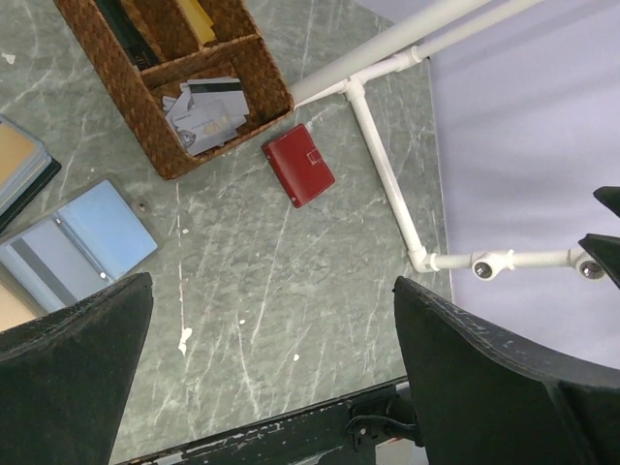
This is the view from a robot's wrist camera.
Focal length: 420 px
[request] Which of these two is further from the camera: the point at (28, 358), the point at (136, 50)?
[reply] Probably the point at (136, 50).
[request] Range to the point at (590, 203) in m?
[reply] The camera is 0.761 metres from the point at (590, 203).
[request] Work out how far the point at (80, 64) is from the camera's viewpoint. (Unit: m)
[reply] 0.462 metres.
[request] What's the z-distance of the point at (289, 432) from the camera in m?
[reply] About 0.583 metres.
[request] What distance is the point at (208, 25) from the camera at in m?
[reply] 0.576 metres.
